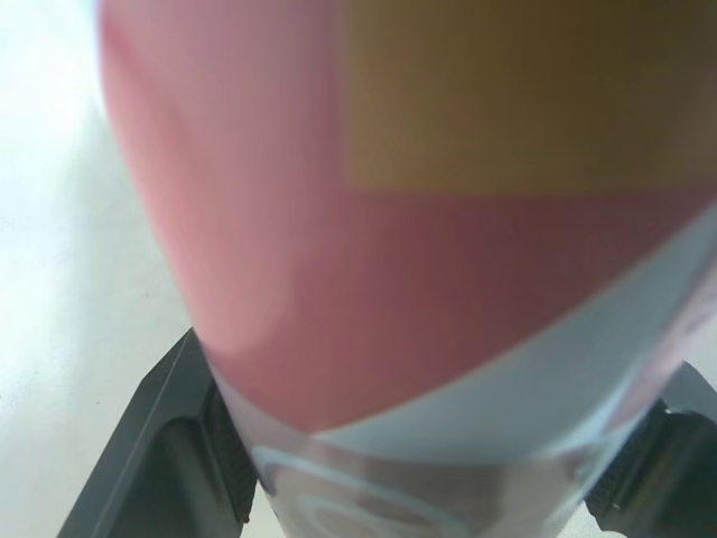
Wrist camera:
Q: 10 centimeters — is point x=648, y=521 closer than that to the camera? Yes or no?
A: yes
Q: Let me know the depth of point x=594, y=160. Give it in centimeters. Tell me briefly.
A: The depth is 5.2 centimeters.
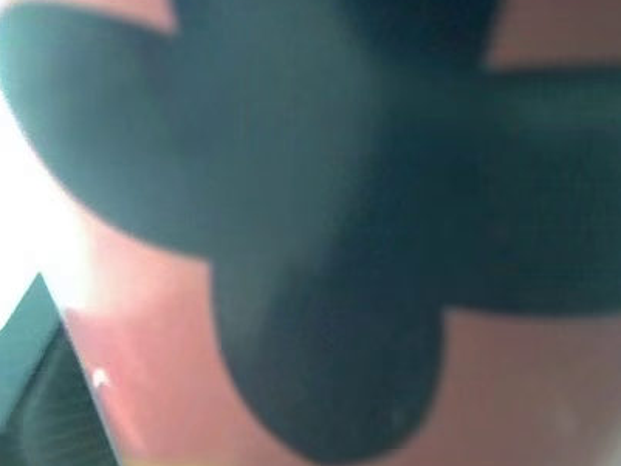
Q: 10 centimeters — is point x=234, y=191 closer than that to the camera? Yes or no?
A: yes
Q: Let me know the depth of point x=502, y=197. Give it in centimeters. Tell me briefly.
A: The depth is 5.9 centimeters.
